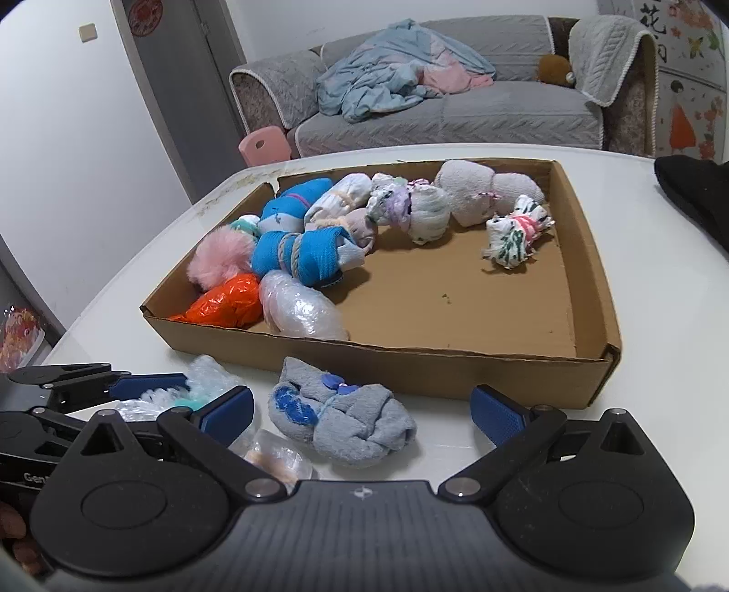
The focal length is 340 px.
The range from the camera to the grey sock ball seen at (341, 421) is 147 millimeters.
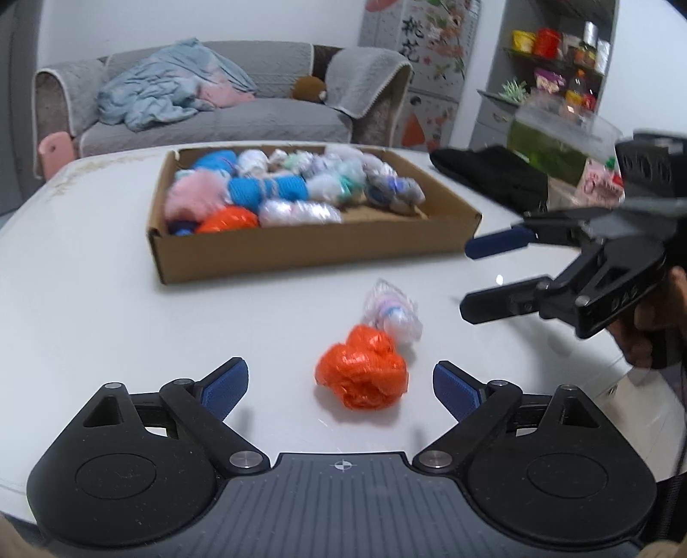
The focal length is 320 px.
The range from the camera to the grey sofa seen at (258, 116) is 1149 millimeters.
